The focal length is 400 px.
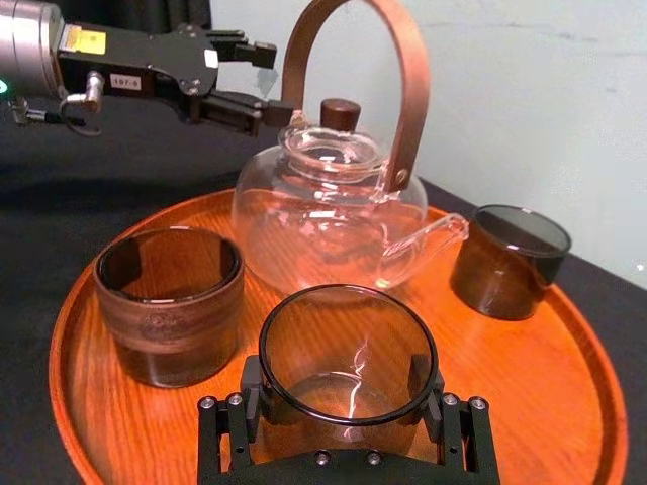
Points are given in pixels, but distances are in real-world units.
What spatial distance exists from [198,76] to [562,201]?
0.357 m

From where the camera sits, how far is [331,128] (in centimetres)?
26.6

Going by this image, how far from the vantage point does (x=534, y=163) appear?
411 mm

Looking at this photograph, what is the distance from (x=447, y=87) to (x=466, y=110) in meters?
0.039

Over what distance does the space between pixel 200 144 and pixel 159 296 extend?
33.5cm

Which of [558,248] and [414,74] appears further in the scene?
[558,248]

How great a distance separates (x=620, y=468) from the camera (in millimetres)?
178

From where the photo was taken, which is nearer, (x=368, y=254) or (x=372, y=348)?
(x=372, y=348)

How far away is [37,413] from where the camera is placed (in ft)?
0.624

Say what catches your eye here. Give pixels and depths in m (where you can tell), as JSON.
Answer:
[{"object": "tray", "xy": [72, 303], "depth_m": 0.228}, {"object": "glass", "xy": [350, 354]}]

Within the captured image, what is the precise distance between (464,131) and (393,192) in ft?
0.880

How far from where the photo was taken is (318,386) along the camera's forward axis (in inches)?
7.65

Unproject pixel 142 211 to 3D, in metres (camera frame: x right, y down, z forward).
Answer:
(-0.167, -0.034, 0.361)

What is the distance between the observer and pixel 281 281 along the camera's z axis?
0.264 meters

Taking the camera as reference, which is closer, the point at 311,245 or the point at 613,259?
the point at 311,245

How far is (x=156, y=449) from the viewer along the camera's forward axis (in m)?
0.176

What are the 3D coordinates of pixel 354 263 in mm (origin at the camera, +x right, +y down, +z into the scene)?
(18, 9, 251)

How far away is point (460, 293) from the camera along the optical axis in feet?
0.975
